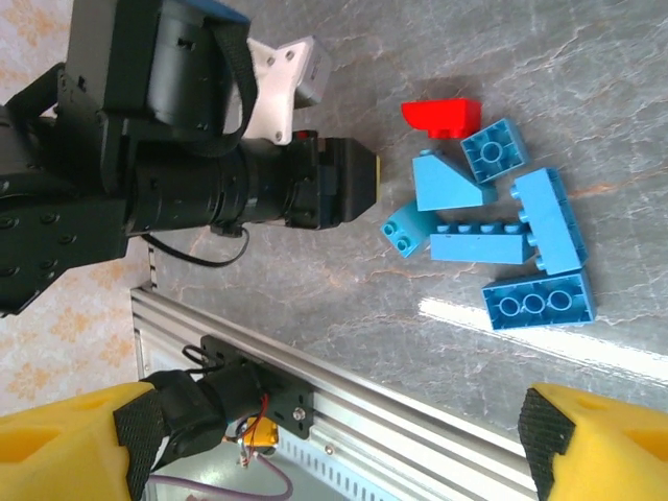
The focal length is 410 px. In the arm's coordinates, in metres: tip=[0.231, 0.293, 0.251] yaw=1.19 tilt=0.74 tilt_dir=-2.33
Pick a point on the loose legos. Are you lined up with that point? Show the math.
Loose legos: pixel (543, 214)
Where the gripper would land if lowered straight down: (555, 253)
Offset right in the image: about -0.008 m
Offset up in the image: about 0.024 m
Image right, in the arm's axes = (cos(yaw), sin(yaw)) = (cos(1.19), sin(1.19)) = (0.372, 0.928)
Image up, in the arm's axes = (-sin(yaw), cos(yaw)) = (-0.928, 0.372)
Move = offset right * image right + offset up * image up = -0.008 * (0.372, 0.928) + 0.024 * (-0.928, 0.372) = (-0.025, 0.002) m
Goal = tip + move = (0.231, 0.293) + (-0.025, 0.002) = (0.206, 0.295) m
Distance to move = sqrt((-0.025)^2 + 0.002^2) = 0.025 m
Lined up (within 0.02 m)? 0.025 >= 0.02, so no
